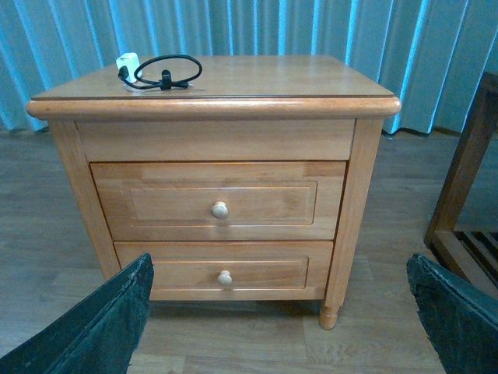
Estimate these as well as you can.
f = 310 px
The gripper's remaining advance to be level with the drawer at (264, 202) is 331 millimeters.
